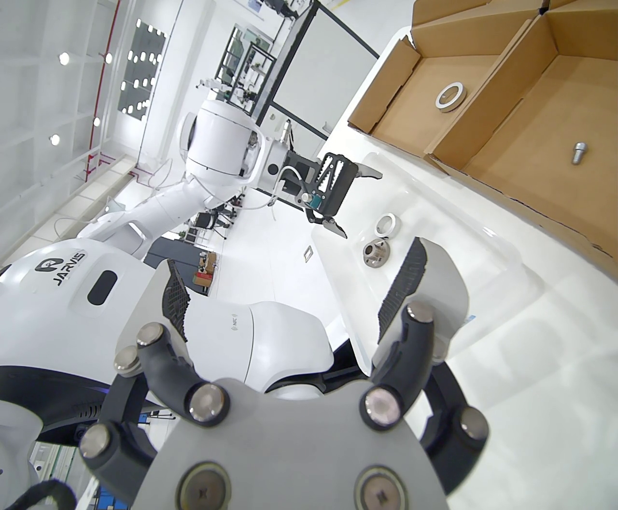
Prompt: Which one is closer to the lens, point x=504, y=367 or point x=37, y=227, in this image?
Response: Point x=504, y=367.

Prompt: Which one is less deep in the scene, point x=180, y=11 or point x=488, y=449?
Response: Point x=488, y=449.

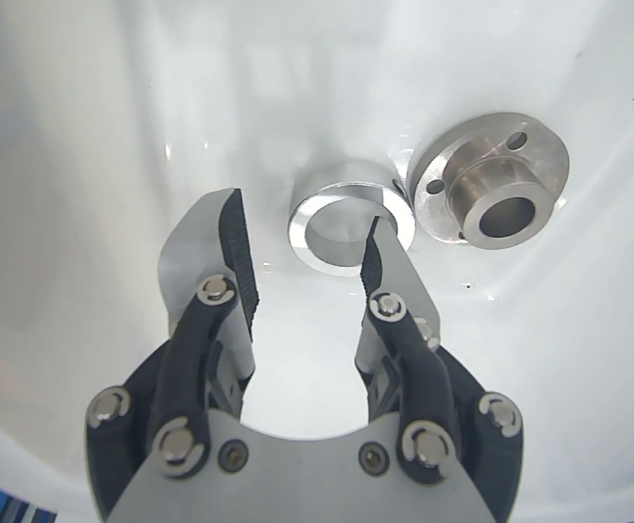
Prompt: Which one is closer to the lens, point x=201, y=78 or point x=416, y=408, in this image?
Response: Point x=416, y=408.

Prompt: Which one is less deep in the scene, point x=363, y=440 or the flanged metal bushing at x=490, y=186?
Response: Point x=363, y=440.

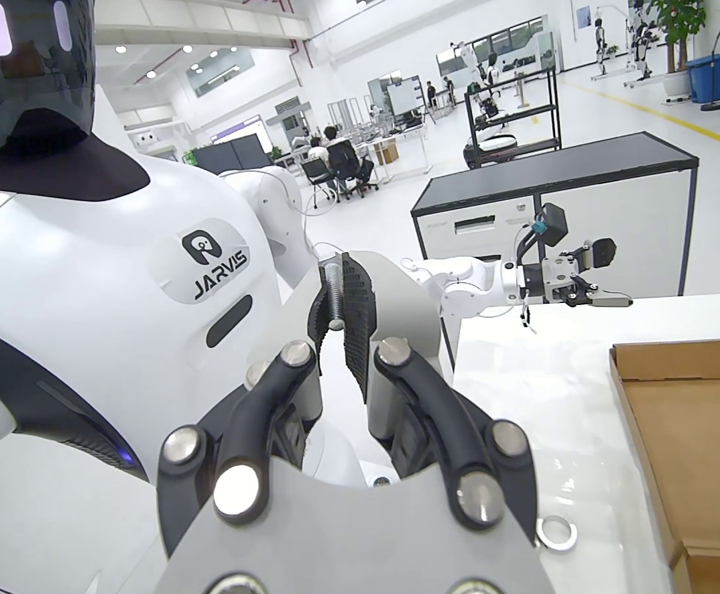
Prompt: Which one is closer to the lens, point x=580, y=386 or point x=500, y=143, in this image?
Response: Point x=580, y=386.

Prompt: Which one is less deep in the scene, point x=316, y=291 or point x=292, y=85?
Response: Point x=316, y=291.

